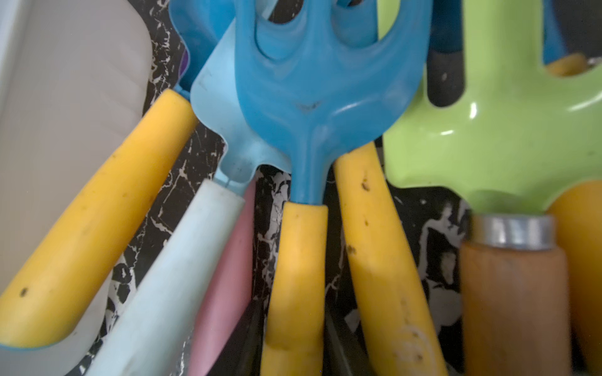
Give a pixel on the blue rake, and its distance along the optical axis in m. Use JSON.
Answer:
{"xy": [312, 107], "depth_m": 0.073}

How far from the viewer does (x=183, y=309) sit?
0.069 metres

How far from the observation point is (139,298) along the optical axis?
0.223ft

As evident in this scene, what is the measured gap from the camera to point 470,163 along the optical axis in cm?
7.1

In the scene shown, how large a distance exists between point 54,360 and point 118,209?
92 mm

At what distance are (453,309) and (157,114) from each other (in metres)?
0.144

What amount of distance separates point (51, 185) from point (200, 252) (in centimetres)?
7.9

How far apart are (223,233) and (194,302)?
0.023 m

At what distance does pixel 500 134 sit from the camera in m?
0.065

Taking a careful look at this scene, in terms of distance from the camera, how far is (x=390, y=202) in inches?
2.89

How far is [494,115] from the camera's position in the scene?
0.066m

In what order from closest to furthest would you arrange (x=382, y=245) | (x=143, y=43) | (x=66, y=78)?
(x=382, y=245), (x=66, y=78), (x=143, y=43)

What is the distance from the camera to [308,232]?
7.2 centimetres

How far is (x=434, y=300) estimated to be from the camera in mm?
89

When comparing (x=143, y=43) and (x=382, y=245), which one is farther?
(x=143, y=43)

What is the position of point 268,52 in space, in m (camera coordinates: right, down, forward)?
(-0.009, -0.049, 0.081)

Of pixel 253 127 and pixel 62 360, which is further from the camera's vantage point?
pixel 62 360

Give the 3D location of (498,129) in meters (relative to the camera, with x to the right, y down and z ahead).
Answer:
(0.064, -0.018, 0.065)
